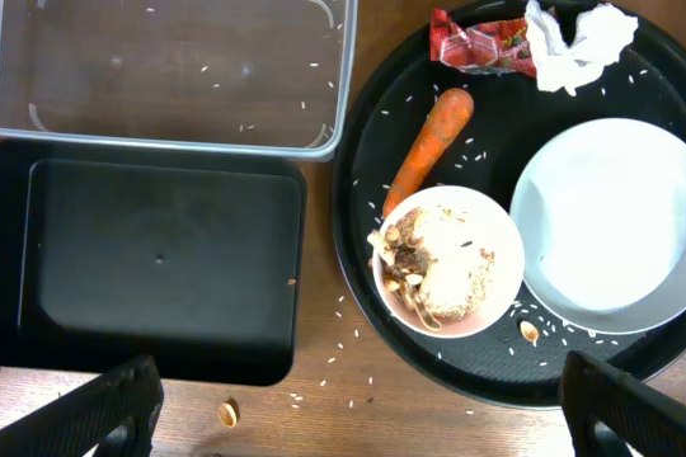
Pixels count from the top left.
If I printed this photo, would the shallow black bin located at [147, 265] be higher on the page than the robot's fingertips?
Yes.
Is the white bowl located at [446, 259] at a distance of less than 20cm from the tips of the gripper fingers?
No.
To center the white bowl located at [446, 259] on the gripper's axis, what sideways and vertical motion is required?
7.0cm to the right, 10.5cm down.
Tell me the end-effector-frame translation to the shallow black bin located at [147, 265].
19.9cm to the left, 12.4cm down, 25.3cm forward.
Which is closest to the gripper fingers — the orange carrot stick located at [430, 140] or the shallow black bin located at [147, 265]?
orange carrot stick
